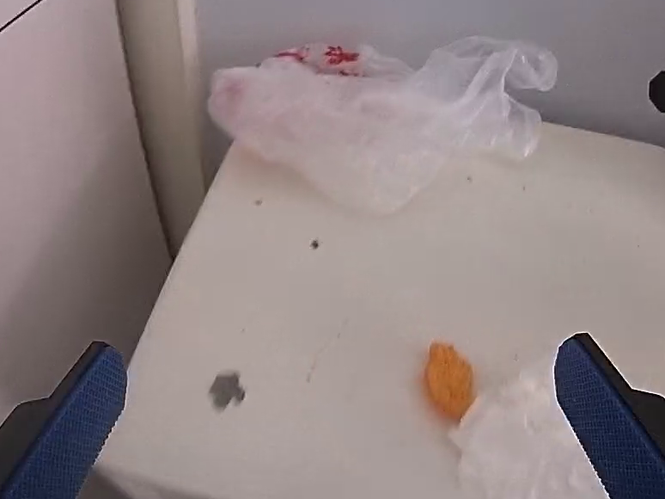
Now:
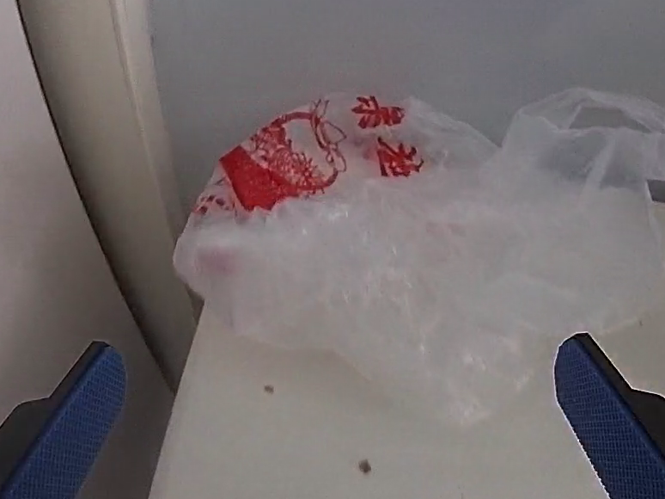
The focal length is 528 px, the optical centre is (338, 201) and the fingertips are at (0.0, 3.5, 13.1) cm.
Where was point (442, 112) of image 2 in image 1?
[383, 54]
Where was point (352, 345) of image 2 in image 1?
[312, 166]
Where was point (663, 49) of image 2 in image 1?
[531, 3]
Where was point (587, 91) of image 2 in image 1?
[483, 38]
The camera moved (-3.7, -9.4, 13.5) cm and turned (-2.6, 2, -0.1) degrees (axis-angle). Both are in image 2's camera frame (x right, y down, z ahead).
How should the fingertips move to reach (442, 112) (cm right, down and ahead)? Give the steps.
Same point in image 1: (383, 54)
Lens distortion: small
Corrected for the turn = (383, 54) rotated by (2.6, -2, 0.1) degrees = (365, 28)
Disparity in y = 28 - 112 = -84 px
Pixels from centre = 28 - 201 = -173 px
Depth = (focal length × move down - pixels from centre × move ahead) / disparity = (528 × (-9.4) - (-173) × 13.5) / (-84) = (-4963.2 - (-2335.5)) / (-84) = -2627.7 / (-84) = 31.3 cm
Right of the camera ≈ 6.3 cm
Down from the camera ≈ -5.4 cm
From the fingertips = (right, down, depth) - fingertips = (6.3, -5.4, 31.3) - (0.0, 3.5, 13.1) = (6.3, -8.9, 18.2) cm
Would the fingertips close on that exact spot? no
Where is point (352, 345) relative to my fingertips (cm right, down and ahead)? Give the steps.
Same point in image 1: (312, 166)
Lens distortion: small
Corrected for the turn = (312, 166) rotated by (2.6, -2, 0.1) degrees = (293, 142)
Disparity in y = 142 - 345 = -203 px
Pixels from centre = 142 - 201 = -59 px
Depth = (focal length × move down - pixels from centre × move ahead) / disparity = (528 × (-9.4) - (-59) × 13.5) / (-203) = (-4963.2 - (-796.5)) / (-203) = -4166.7 / (-203) = 20.5 cm
Right of the camera = (x - centre x) × depth / focal length = (352 - 338) × 20.5 / 528 = 0.5 cm
Down from the camera = (y - centre y) × depth / focal length = (345 - 201) × 20.5 / 528 = 5.6 cm
From the fingertips = (right, down, depth) - fingertips = (0.5, 5.6, 20.5) - (0.0, 3.5, 13.1) = (0.5, 2.1, 7.4) cm
Would the fingertips close on that exact spot? no
